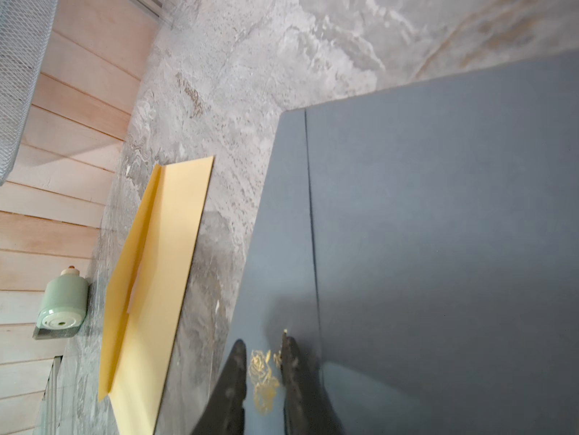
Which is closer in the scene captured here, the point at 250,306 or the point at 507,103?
the point at 507,103

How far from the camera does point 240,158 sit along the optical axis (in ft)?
0.502

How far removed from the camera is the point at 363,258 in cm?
8.7

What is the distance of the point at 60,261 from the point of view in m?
0.444

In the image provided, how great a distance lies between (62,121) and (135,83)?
0.145m

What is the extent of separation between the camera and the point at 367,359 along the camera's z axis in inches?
3.11

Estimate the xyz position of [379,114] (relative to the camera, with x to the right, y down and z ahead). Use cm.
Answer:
(3.3, -3.6, 9.4)

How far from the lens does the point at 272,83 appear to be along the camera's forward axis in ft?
0.477

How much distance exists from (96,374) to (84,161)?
0.362m

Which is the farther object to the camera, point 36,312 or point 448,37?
point 36,312

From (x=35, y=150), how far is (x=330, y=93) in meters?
0.542

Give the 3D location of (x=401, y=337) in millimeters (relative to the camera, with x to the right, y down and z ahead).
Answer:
(32, 32, 74)

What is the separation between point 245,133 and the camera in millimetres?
155

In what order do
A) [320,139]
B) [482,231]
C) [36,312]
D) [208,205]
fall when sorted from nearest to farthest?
[482,231]
[320,139]
[208,205]
[36,312]

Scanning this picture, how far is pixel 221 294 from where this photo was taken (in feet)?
0.453

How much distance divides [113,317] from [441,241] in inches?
10.32

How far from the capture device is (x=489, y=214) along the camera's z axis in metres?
0.069
